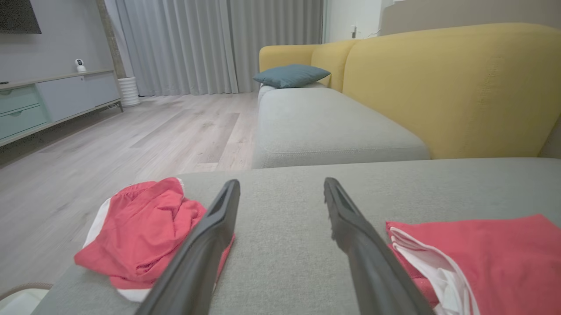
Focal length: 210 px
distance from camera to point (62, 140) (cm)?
Estimated at 175.4 cm.
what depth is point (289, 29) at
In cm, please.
Somewhere near 328.2 cm.
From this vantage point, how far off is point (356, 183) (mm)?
It's 393 mm away.
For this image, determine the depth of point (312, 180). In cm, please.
It's about 41.5 cm away.
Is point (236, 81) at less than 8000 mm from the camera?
yes
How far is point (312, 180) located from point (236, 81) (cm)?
I'd say 356.9 cm.
